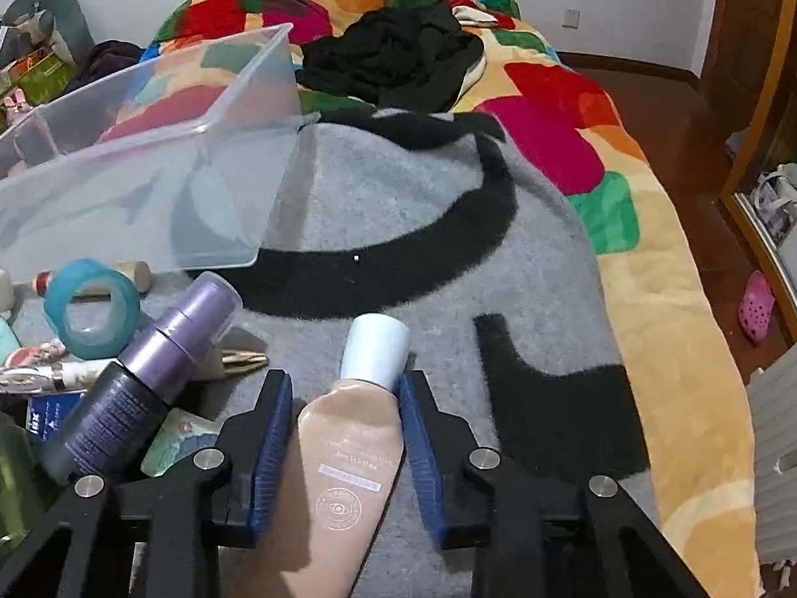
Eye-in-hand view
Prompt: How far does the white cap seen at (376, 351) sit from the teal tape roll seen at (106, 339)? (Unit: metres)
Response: 0.106 metres

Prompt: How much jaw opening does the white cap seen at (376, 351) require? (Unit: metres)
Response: 0.020 metres

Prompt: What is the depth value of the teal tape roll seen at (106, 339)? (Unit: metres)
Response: 0.140 metres

